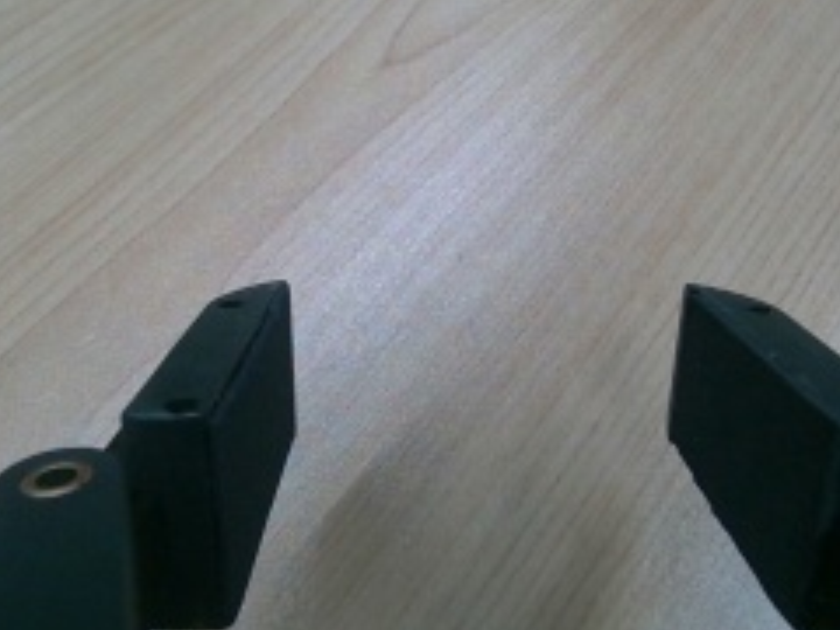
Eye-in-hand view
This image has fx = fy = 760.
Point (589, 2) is 0.0 in above the table.
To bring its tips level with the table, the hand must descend 0.7 in.
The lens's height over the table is 4.7 in.
